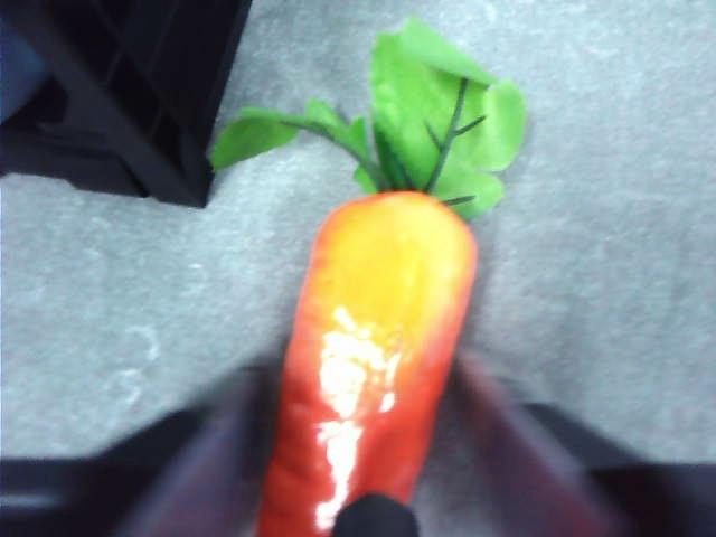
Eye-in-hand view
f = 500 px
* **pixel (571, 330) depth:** 13.7 cm
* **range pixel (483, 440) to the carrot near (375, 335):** 3.4 cm
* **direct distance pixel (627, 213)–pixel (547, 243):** 2.5 cm
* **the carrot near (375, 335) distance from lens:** 10.3 cm
